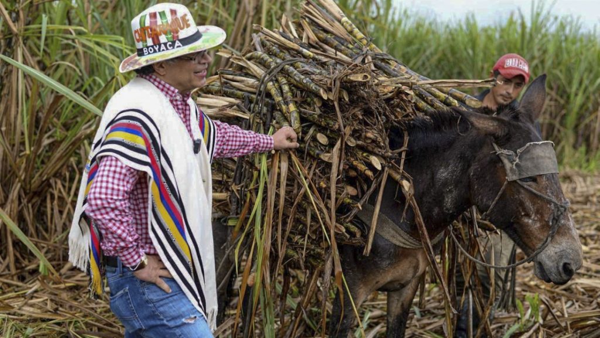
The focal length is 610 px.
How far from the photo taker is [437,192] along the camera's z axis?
3346 mm

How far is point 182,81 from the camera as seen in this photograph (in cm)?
267

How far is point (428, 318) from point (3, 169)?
12.3 feet

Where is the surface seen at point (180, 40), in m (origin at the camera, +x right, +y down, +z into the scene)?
(-0.51, -0.55, 2.59)

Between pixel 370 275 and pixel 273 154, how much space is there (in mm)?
895

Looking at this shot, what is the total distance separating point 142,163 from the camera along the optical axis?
2.37 metres

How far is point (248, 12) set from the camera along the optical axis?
5.68 meters

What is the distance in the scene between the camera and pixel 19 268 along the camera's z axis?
507 cm

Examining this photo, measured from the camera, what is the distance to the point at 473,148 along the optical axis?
324 centimetres

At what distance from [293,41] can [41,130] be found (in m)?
2.31

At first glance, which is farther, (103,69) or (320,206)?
(103,69)

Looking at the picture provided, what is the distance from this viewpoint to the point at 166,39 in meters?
2.57

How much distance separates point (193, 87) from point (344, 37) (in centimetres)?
169

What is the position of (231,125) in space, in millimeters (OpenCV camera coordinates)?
(-391, -250, 3477)

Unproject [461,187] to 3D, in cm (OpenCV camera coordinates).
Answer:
(88, 10, 329)

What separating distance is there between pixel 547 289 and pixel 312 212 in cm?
308

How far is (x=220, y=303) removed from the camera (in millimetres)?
4406

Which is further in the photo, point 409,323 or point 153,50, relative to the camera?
point 409,323

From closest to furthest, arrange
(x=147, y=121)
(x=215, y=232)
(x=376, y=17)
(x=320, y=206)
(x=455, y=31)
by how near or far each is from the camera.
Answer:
1. (x=147, y=121)
2. (x=320, y=206)
3. (x=215, y=232)
4. (x=376, y=17)
5. (x=455, y=31)

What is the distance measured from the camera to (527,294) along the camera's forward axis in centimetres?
502

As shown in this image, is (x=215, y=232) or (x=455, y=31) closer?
(x=215, y=232)

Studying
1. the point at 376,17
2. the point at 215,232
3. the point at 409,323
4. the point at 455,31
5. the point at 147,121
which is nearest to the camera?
the point at 147,121

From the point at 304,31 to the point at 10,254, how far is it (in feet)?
9.79
